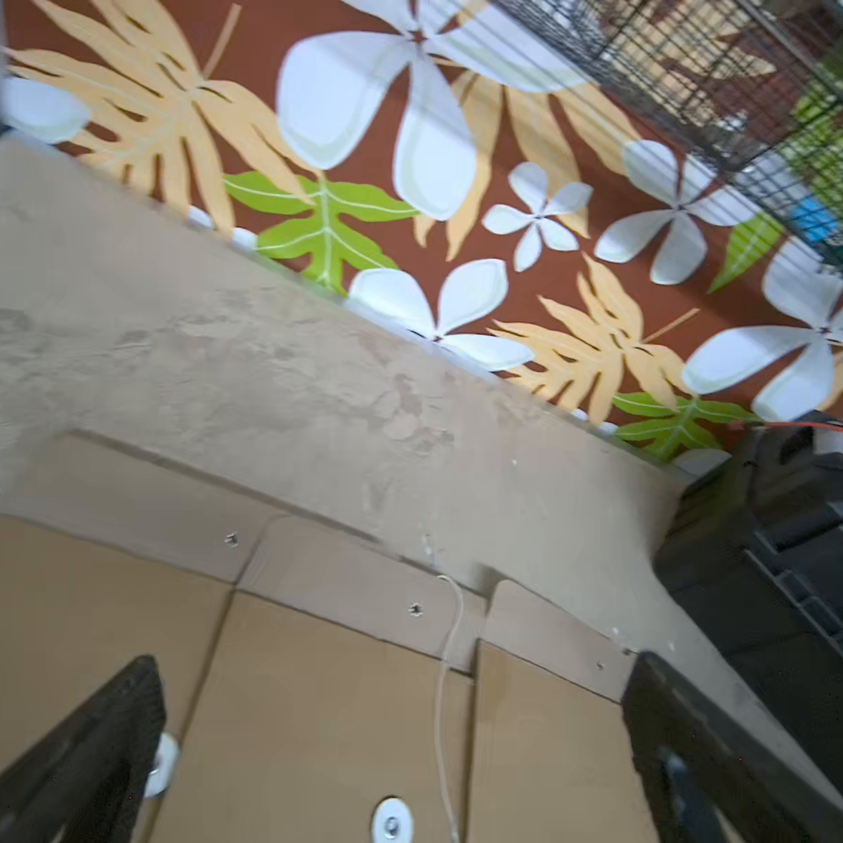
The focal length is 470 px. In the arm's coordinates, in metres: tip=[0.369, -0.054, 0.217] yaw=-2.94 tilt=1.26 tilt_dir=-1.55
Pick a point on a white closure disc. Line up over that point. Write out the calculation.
White closure disc: pixel (389, 809)
Where the gripper would land: (203, 793)
Offset right in the picture ≈ 0.097 m
Offset up in the picture ≈ -0.003 m
Picture right, in the arm's axes = (cos(yaw), sin(yaw)) = (cos(-2.94), sin(-2.94)) = (-0.980, -0.200)
Picture up, in the arm's axes = (-sin(yaw), cos(yaw)) = (0.200, -0.980)
Move = offset right · picture right + offset up · picture up = 0.097 · (-0.980, -0.200) + (-0.003) · (0.200, -0.980) = (-0.096, -0.016) m
Goal = tip + move = (0.369, -0.054) + (-0.096, -0.016) = (0.273, -0.070) m
Distance to move = √((-0.096)² + (-0.016)²) = 0.097 m
Lined up already (within 0.02 m)? 0.097 ≥ 0.02, so no
